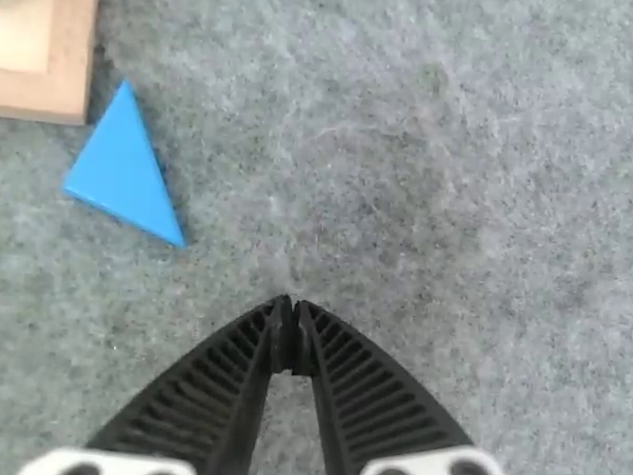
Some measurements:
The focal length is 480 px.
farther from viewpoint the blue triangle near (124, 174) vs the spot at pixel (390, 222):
the spot at pixel (390, 222)
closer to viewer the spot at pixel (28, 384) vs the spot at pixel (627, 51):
the spot at pixel (28, 384)
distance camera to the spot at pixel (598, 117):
21 cm
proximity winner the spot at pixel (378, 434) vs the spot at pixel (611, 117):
the spot at pixel (378, 434)
